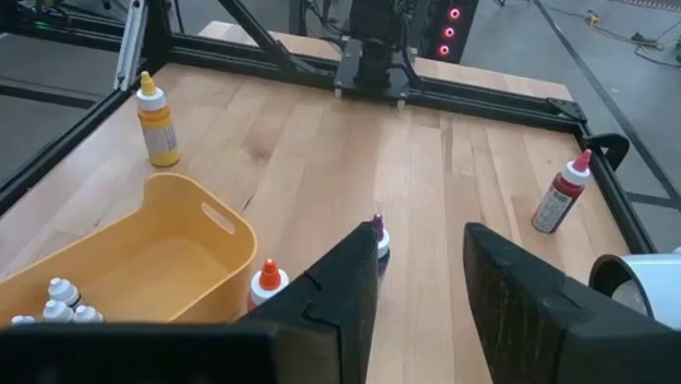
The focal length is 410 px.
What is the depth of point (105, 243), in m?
0.362
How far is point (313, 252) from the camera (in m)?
0.441
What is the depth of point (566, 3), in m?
4.446
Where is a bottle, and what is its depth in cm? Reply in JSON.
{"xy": [565, 188], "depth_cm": 48.2}
